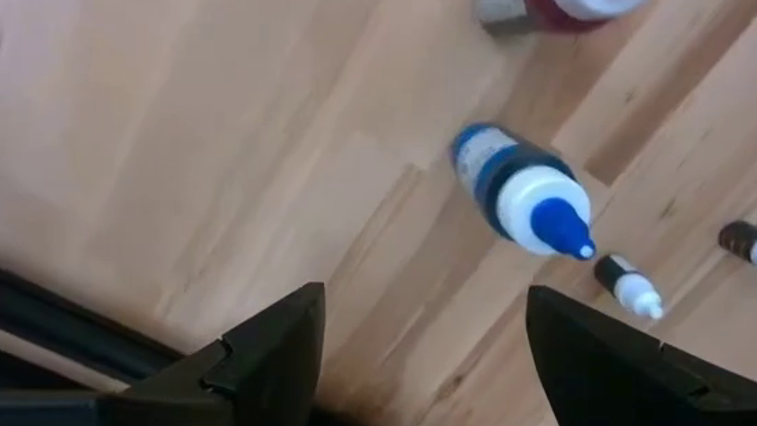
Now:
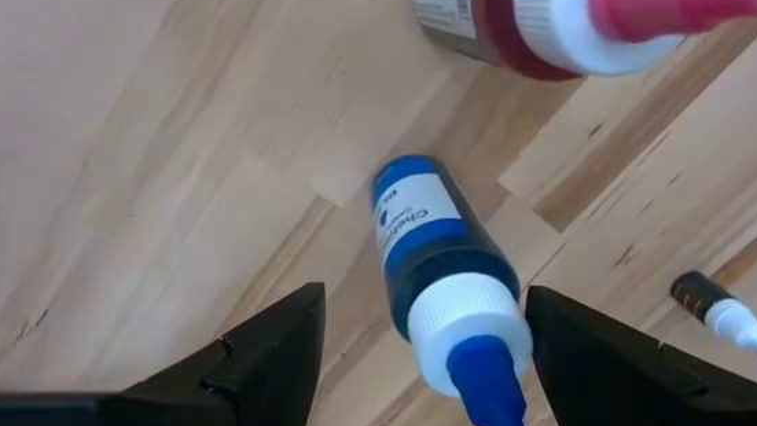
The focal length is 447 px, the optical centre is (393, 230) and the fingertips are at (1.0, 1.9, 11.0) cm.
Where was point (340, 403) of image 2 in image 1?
[426, 350]
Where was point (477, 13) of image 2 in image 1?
out of view
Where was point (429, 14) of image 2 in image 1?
[489, 11]
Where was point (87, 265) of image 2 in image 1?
[236, 227]
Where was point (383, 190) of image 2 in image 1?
[461, 148]
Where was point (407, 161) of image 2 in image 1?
[476, 126]
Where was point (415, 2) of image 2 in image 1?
[478, 7]
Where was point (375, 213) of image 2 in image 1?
[457, 168]
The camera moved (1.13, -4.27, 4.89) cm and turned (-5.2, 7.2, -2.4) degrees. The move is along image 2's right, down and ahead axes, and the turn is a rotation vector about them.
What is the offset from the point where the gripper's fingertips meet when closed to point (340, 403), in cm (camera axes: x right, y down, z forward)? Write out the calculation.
In image 1: (426, 350)
Lens distortion: small
With the camera's turn undone = (426, 350) rotated by (5.2, -7.2, 2.4) degrees = (366, 307)
Parallax in y = 307 − 403 = -96 px
Pixels from centre = 307 − 230 = 77 px
Depth = (focal length × move down − pixels from centre × move ahead) ÷ parallax = (447 × (-4.27) − 77 × 4.89) ÷ (-96) = (-1908.69 − 376.53) ÷ (-96) = -2285.22 ÷ (-96) = 23.8 cm
Right of the camera = (x − centre x) × depth ÷ focal length = (340 − 393) × 23.8 ÷ 447 = -2.8 cm
Down from the camera = (y − centre y) × depth ÷ focal length = (403 − 230) × 23.8 ÷ 447 = 9.2 cm
Offset = (right, down, depth) − fingertips = (-2.8, 9.2, 23.8) − (1.0, 1.9, 11.0) = (-3.8, 7.3, 12.8) cm
Between the fingers? no
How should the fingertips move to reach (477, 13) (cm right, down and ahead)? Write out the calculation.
In image 1: out of view, so can't triangulate
Depth by eye ≈ 9.2 cm
Right of the camera = (x − centre x) × depth ÷ focal length = (477 − 393) × 9.2 ÷ 447 = 1.7 cm
Down from the camera = (y − centre y) × depth ÷ focal length = (13 − 230) × 9.2 ÷ 447 = -4.5 cm
Offset = (right, down, depth) − fingertips = (1.7, -4.5, 9.2) − (1.0, 1.9, 11.0) = (0.7, -6.4, -1.8) cm
Between the fingers? no
